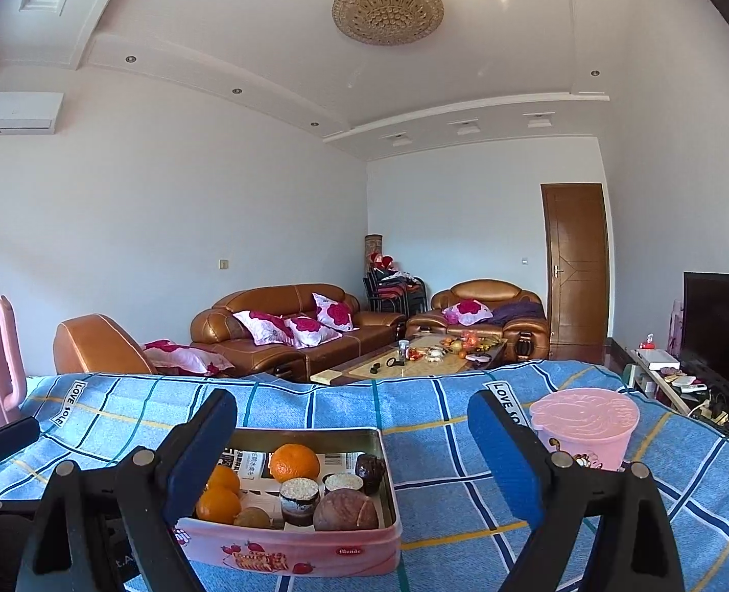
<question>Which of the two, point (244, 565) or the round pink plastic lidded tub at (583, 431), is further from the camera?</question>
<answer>The round pink plastic lidded tub at (583, 431)</answer>
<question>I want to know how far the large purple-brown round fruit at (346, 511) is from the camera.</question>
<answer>0.171 meters</answer>
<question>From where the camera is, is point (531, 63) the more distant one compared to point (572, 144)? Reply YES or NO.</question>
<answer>NO</answer>
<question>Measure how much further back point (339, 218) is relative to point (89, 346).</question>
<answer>3.342 meters</answer>
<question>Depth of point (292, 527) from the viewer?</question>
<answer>0.197 meters</answer>
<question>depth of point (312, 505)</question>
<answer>0.203 meters</answer>
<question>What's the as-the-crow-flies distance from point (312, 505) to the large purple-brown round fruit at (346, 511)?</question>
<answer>0.049 meters</answer>
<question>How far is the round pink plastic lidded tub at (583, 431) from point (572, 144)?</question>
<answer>4.660 meters</answer>
